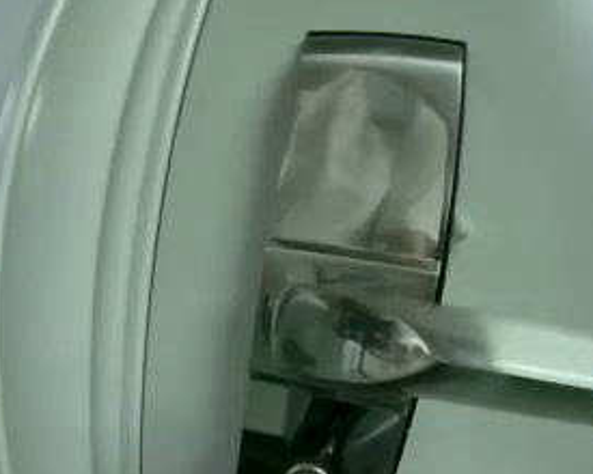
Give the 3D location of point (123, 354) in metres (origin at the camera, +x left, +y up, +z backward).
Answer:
(0.083, -0.051, -0.136)

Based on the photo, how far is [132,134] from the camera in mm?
155

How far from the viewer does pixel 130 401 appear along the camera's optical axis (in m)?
0.132

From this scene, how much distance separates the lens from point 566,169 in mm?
112

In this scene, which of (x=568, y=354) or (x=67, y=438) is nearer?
(x=568, y=354)

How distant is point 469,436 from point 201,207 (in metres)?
0.147

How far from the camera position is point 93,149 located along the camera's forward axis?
15.5 centimetres

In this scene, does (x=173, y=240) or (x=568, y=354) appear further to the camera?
(x=173, y=240)

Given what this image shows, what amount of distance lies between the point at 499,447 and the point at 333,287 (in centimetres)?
9.5

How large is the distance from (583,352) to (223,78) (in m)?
0.186

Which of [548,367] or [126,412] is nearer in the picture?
[548,367]

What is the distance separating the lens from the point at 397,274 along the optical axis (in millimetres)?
113

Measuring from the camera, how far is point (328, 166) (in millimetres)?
127

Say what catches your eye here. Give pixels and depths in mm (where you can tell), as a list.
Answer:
- lever handle (561, 373)
- door lock (367, 132): 127 mm

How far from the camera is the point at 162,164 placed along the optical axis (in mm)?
151

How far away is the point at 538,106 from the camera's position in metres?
0.119

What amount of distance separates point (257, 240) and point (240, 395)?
0.064 metres

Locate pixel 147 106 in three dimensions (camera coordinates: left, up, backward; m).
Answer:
(0.070, 0.067, -0.157)
